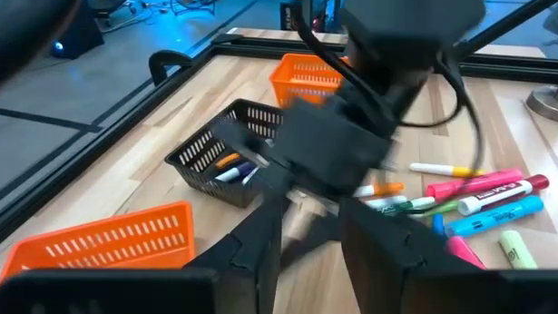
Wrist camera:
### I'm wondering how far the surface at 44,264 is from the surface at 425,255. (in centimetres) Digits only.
33.2

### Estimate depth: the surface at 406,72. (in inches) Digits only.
6.6

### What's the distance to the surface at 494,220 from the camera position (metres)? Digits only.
0.299

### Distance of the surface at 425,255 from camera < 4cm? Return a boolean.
false

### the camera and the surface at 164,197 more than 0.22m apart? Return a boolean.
true

